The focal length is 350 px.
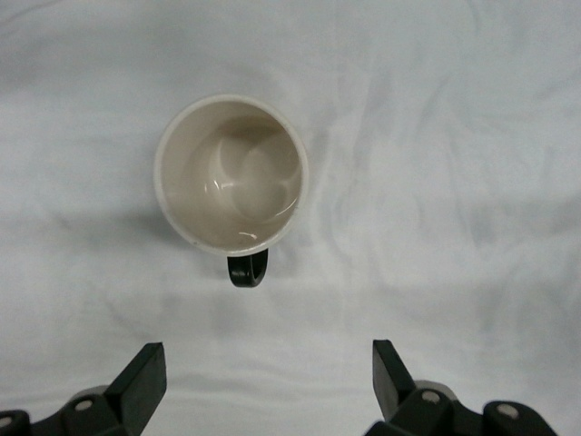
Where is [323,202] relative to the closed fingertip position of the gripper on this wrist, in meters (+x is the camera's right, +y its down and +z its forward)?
(0.036, -0.074, 0.123)

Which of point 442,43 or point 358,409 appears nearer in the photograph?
point 442,43

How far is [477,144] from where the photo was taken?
0.279m

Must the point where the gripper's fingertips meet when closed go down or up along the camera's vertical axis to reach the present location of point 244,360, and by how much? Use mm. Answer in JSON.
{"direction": "down", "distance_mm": 62}

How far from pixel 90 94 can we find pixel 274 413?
30.9cm

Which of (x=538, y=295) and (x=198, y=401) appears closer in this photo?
(x=538, y=295)

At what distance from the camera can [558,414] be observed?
292mm

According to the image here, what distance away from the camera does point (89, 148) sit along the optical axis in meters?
0.283

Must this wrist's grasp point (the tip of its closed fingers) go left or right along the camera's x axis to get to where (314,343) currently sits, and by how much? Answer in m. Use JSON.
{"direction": "right", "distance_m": 0.030}

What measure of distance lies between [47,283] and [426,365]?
1.101 feet

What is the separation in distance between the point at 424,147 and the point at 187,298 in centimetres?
23.3

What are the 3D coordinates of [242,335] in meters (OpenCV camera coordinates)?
(-0.043, 0.100, 0.302)

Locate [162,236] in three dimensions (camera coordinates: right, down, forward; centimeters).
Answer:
(-10.9, 1.4, 29.4)

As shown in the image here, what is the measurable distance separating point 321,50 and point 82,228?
0.804 feet

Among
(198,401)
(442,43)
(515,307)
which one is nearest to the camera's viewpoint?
(442,43)

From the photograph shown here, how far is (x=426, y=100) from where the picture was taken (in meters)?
0.276

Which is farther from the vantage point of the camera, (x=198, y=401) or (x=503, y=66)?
(x=198, y=401)

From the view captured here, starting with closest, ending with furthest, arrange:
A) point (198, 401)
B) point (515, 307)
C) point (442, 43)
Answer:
1. point (442, 43)
2. point (515, 307)
3. point (198, 401)

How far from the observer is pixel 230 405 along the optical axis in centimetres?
31.0

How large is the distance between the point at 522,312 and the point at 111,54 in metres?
0.391

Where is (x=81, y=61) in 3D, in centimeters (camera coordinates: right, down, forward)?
(-16.6, -12.4, 27.3)

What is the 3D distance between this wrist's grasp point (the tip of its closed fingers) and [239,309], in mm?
141

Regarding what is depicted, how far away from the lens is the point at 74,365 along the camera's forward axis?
0.313 m

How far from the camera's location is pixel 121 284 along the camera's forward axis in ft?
0.994

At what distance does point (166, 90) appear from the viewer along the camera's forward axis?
0.275 metres

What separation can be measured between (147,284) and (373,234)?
7.76 inches

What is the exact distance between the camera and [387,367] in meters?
0.125
